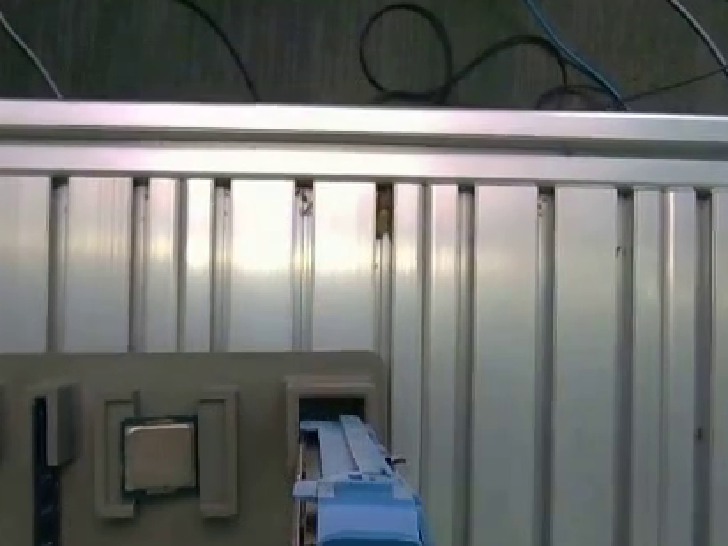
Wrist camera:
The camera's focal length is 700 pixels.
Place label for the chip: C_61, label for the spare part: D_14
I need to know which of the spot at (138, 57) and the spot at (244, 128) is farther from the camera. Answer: The spot at (138, 57).
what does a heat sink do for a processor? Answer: Draws heat away from it
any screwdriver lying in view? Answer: No, none visible
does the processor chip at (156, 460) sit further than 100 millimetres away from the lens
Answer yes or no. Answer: Yes.
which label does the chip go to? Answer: C_61
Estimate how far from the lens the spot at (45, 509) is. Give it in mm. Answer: 297 millimetres.
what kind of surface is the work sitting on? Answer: Slotted metal bench top
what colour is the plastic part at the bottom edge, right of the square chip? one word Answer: Blue
